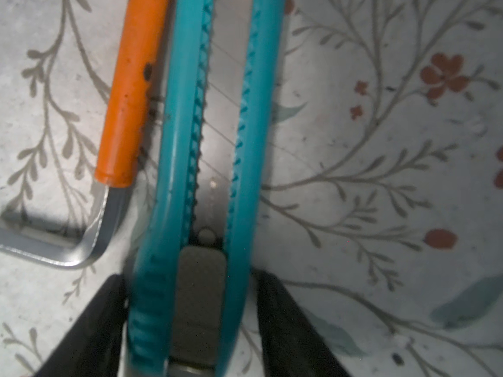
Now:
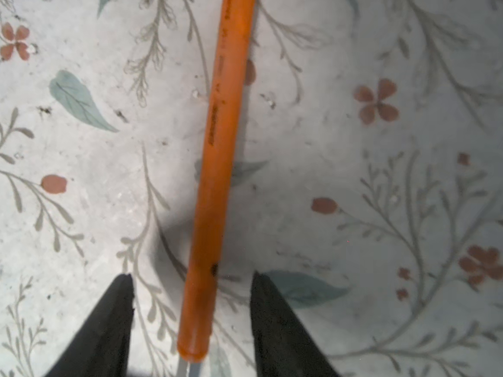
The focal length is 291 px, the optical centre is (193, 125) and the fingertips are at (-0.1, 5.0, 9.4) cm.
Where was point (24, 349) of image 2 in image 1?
out of view
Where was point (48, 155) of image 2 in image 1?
out of view
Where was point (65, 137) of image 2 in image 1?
out of view
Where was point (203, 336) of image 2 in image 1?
[125, 156]
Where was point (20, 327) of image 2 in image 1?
out of view
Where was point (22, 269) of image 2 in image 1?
out of view
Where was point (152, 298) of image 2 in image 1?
[67, 128]
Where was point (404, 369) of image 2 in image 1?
[349, 197]
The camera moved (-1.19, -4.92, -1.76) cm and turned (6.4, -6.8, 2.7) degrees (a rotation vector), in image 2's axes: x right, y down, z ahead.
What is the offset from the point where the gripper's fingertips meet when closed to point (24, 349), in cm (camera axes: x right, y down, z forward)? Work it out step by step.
In image 1: out of view, so can't triangulate
Depth by eye ≈ 12.2 cm
Right of the camera ≈ -7.1 cm
Down from the camera ≈ 8.9 cm
Offset = (right, down, depth) - fingertips = (-7.1, 8.9, 12.2) - (-0.1, 5.0, 9.4) = (-7.0, 3.9, 2.8) cm
Between the fingers? no
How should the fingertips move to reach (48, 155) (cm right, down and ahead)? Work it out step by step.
In image 1: out of view, so can't triangulate
Depth by eye ≈ 11.5 cm
Right of the camera = (x - centre x) × depth / focal length = (48 - 193) × 11.5 / 291 = -5.7 cm
Down from the camera = (y - centre y) × depth / focal length = (155 - 125) × 11.5 / 291 = 1.2 cm
Offset = (right, down, depth) - fingertips = (-5.7, 1.2, 11.5) - (-0.1, 5.0, 9.4) = (-5.6, -3.8, 2.1) cm
Between the fingers? no
